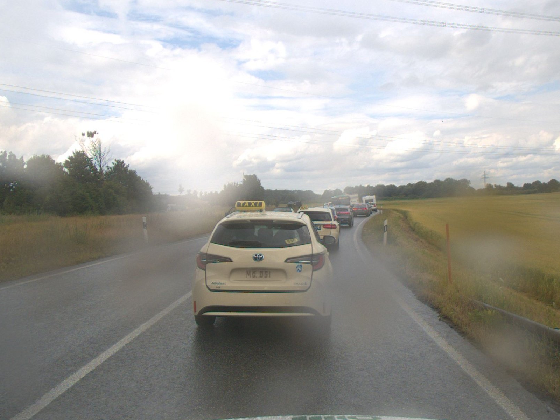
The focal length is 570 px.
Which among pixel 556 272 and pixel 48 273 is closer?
pixel 48 273

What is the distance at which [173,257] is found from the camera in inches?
678

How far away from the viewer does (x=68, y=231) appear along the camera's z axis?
106 ft

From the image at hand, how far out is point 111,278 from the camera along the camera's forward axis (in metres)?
12.1

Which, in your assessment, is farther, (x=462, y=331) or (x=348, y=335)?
(x=462, y=331)

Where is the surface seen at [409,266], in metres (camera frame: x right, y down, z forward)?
(3.18, 1.31, 13.76)

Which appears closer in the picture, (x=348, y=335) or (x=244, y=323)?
(x=348, y=335)

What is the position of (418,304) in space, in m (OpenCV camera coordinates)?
(2.25, 1.46, 9.05)

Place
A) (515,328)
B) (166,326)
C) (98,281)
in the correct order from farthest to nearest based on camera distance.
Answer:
(98,281)
(166,326)
(515,328)

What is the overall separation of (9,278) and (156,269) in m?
3.19

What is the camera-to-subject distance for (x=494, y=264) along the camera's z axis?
59.9 feet

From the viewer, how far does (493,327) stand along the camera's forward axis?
676cm

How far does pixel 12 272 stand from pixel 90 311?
5.81m

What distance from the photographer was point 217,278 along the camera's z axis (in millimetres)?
6361

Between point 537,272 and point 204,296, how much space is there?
12.0m

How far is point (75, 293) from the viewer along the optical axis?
10.3 metres

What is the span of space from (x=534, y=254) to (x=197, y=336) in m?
18.1

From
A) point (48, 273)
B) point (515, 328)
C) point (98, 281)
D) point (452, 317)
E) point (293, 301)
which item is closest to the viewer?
point (293, 301)

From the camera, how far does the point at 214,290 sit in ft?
21.0

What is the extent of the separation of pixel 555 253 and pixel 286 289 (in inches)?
734

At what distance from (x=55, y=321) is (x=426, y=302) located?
556 cm

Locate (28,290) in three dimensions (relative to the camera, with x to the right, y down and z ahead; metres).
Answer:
(-4.63, 1.41, 10.65)

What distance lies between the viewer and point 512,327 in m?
6.60
